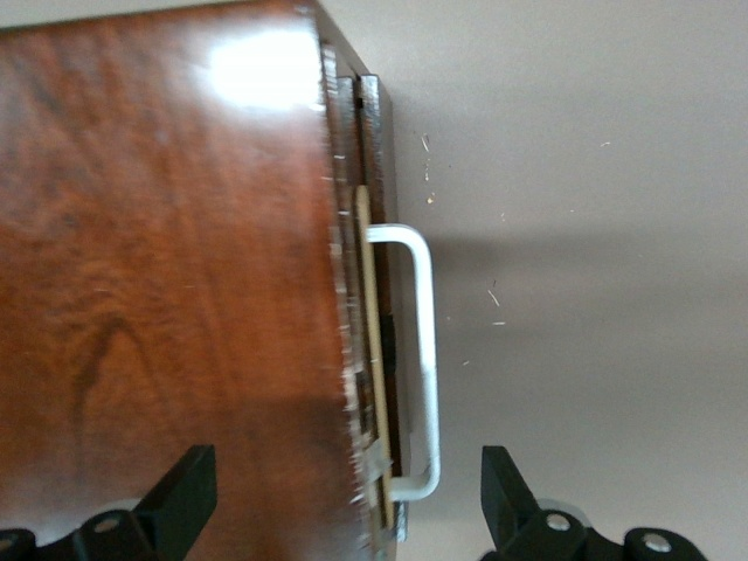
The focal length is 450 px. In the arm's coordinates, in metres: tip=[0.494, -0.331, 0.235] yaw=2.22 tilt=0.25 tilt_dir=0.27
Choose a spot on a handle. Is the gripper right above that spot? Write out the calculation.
Handle: at (427, 350)
Spot straight below the gripper: (361, 402)
Gap right in the image ≈ 0.029 m
Gap up in the image ≈ -0.001 m
Image right, in the arm's axes = (cos(yaw), sin(yaw)) = (cos(2.22), sin(2.22)) = (-0.605, 0.797)
Image up, in the arm's axes = (-sin(yaw), cos(yaw)) = (-0.797, -0.605)
Move = gap right * image right + gap up * image up = 0.029 * (-0.605, 0.797) + (-0.001) * (-0.797, -0.605) = (-0.017, 0.024) m
Target = tip + move = (0.494, -0.331) + (-0.017, 0.024) = (0.477, -0.307) m
Distance to move = sqrt((-0.017)^2 + 0.024^2) = 0.029 m
Lined up (within 0.02 m)? 0.029 >= 0.02, so no
